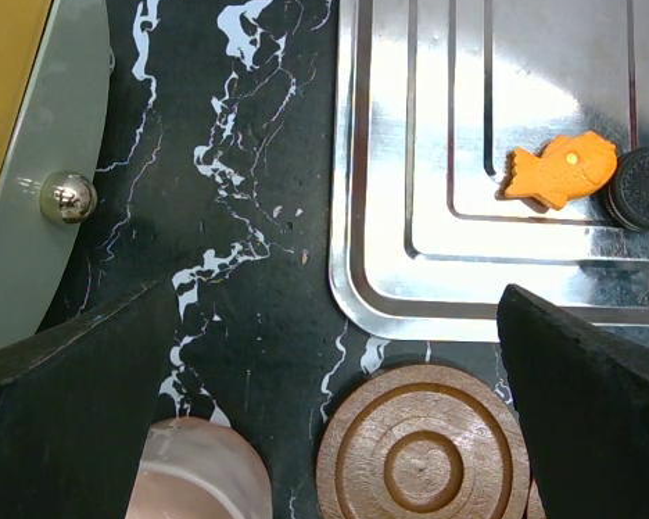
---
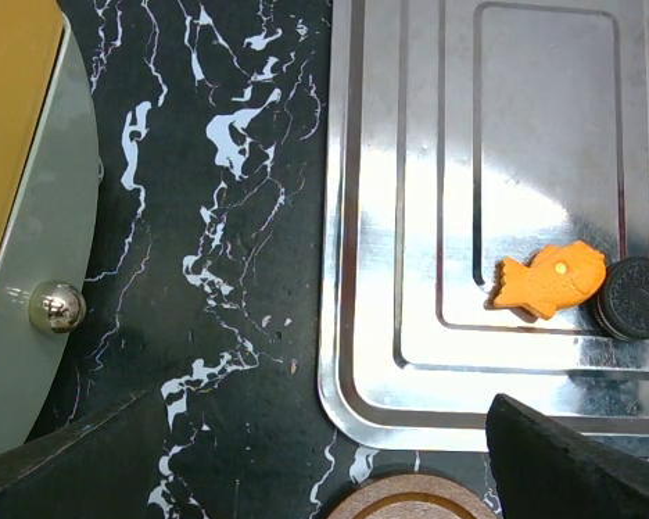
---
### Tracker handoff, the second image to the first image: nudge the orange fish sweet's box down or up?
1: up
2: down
1

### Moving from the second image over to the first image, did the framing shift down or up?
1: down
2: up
1

